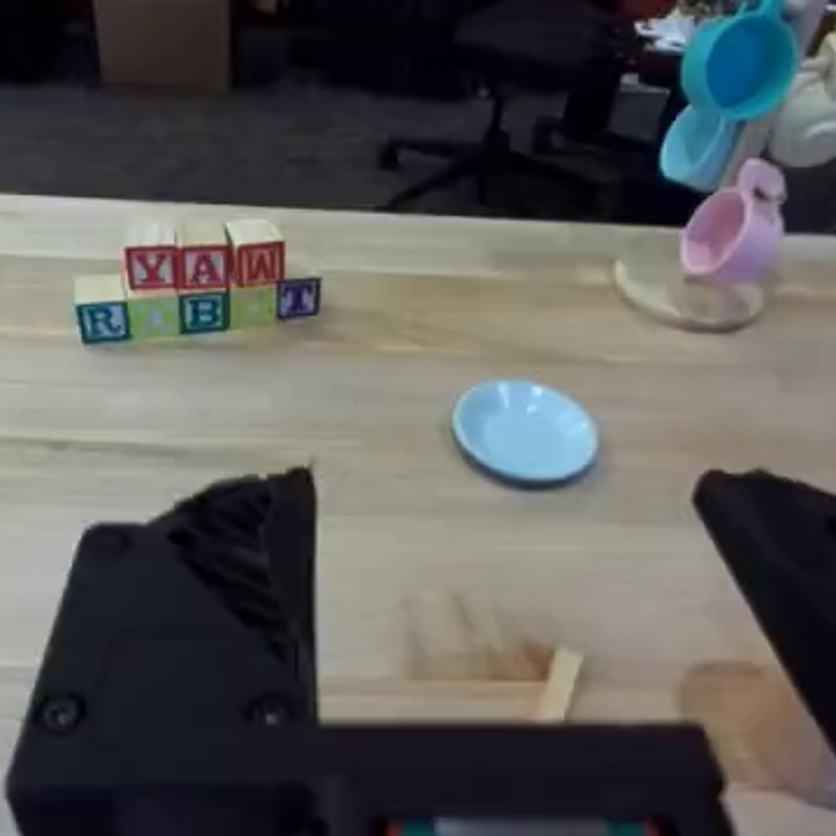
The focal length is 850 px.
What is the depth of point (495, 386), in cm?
49.3
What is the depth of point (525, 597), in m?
0.40
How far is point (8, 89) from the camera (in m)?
3.01
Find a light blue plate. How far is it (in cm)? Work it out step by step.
Location: (521, 428)
Endpoints: (453, 433), (595, 433)
Apparent size = 595 - 453 = 142 px
Real size ≈ 7.9 cm
Depth = focal length * real size / apparent size = 850 * 7.9 / 142 = 47.3 cm
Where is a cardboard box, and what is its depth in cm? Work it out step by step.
Location: (161, 35)
Endpoints: (98, 46), (228, 46)
Apparent size = 228 - 98 = 130 px
Real size ≈ 45.9 cm
Depth = focal length * real size / apparent size = 850 * 45.9 / 130 = 300.1 cm
